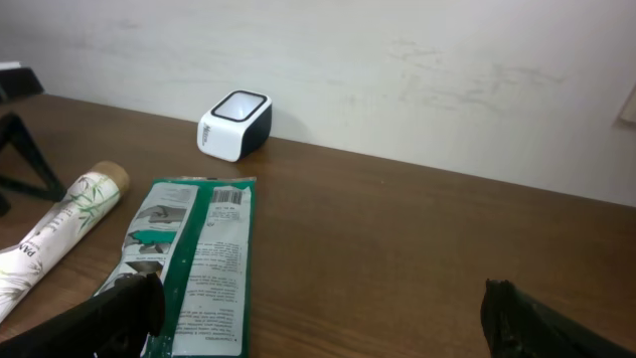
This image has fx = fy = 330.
pixel 554,293 z-depth	35.7 cm
pixel 579,163 camera distance	54.6 cm
pixel 423,166 depth (from camera)	60.8 cm
depth of pixel 464,302	33.0 cm
lens-to-pixel 418,135 distance	58.8 cm
distance from camera to pixel 214,292	28.4 cm
